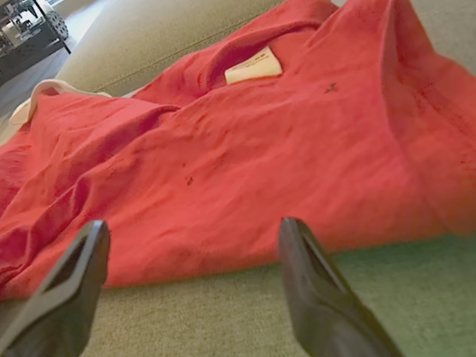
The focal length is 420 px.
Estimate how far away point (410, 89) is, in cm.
14.1
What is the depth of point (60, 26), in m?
2.860
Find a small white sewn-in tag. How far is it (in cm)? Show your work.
Pixel: (260, 65)
Endpoints: (236, 82), (276, 58)
Size in the image = sqrt((276 - 236)**2 + (82 - 58)**2) = 47 px
Actual size ~ 2.3 cm
Distance = focal length * actual size / size in the image = 420 * 2.3 / 47 = 20.6 cm
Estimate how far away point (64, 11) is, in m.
3.779
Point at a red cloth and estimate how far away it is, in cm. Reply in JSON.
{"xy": [370, 145], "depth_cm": 13.5}
